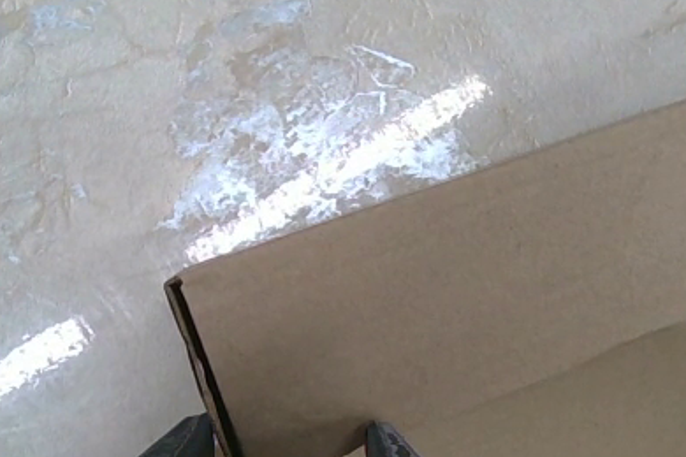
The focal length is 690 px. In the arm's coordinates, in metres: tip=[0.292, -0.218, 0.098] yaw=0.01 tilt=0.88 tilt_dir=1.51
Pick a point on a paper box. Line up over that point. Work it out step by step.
Paper box: at (544, 245)
Where the gripper would land: (288, 433)
Gap right in the image ~ 0.053 m
Gap up in the image ~ 0.040 m
Image right, in the arm's axes = (cos(yaw), sin(yaw)) = (cos(0.01), sin(0.01)) = (1.000, 0.010)
Image up, in the arm's axes = (-sin(yaw), cos(yaw)) = (-0.010, 1.000)
Move = gap right * image right + gap up * image up = 0.053 * (1.000, 0.010) + 0.040 * (-0.010, 1.000) = (0.053, 0.041) m
New position = tip + move = (0.292, -0.218) + (0.053, 0.041) = (0.345, -0.177) m
Distance to move = sqrt(0.053**2 + 0.041**2) = 0.067 m
Lined up before moving (within 0.02 m)? 0.067 >= 0.02, so no
